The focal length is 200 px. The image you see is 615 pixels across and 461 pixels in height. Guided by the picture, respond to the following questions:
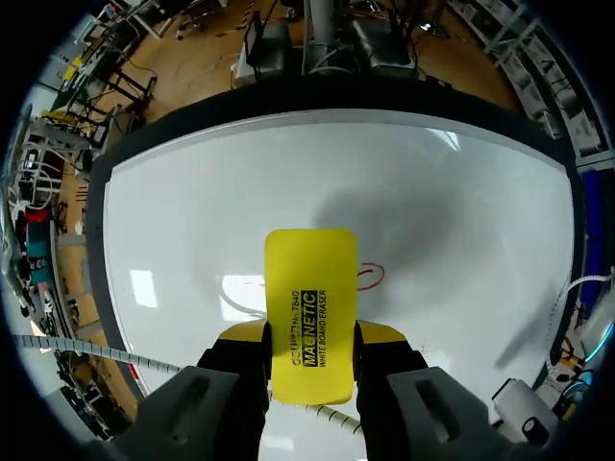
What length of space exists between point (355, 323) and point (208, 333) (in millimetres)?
177

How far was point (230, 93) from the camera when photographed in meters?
0.176

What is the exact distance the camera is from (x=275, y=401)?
17.9 cm

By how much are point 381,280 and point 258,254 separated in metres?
0.112

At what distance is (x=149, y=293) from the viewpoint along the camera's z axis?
188 mm

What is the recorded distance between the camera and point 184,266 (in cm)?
18.2

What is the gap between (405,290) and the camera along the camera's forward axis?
0.545 feet

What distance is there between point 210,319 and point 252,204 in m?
0.128

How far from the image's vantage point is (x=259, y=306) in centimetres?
17.6

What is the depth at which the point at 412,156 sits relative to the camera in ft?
0.532

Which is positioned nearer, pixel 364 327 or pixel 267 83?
pixel 364 327

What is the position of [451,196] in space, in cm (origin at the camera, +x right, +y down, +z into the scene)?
(13.4, -3.7, 16.0)

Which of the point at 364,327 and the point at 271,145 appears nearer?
the point at 364,327

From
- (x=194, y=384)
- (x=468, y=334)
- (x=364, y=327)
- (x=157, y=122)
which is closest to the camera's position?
(x=194, y=384)

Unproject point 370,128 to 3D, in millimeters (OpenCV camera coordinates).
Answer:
(54, -99, 165)

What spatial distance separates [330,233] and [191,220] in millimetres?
157

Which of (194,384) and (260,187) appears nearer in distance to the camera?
(194,384)

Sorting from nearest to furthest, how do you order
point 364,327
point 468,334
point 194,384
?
point 194,384 → point 364,327 → point 468,334

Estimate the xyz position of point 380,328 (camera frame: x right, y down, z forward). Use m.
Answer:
(0.032, 0.045, 0.086)

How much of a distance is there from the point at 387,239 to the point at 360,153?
8.0 centimetres

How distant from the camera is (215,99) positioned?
17.8 centimetres

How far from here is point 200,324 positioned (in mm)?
182

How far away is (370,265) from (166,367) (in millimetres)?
315
